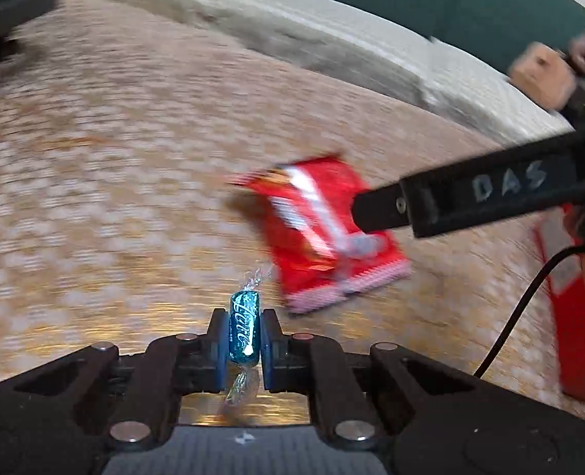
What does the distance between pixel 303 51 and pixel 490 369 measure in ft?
2.896

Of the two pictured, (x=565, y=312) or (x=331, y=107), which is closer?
(x=565, y=312)

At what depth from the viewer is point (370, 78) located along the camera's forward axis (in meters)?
0.887

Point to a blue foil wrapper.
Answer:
(245, 331)

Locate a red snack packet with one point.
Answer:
(319, 239)

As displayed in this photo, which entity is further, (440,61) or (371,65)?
(440,61)

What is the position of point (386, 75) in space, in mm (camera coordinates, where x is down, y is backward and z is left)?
(-393, -870, -240)

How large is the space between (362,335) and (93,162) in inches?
8.53

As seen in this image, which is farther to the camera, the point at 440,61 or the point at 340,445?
the point at 440,61

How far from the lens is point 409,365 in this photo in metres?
0.092

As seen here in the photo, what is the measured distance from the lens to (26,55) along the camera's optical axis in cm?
33.3

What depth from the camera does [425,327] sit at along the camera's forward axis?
232 millimetres

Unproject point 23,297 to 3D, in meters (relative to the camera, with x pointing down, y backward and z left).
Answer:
(0.033, -0.165, 0.141)

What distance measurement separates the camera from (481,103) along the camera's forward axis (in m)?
0.838

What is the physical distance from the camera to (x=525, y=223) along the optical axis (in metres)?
0.367

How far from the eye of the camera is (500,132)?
846 millimetres

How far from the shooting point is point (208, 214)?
0.244 metres

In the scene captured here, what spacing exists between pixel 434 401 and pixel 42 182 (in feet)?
0.851

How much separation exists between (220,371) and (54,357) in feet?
0.360
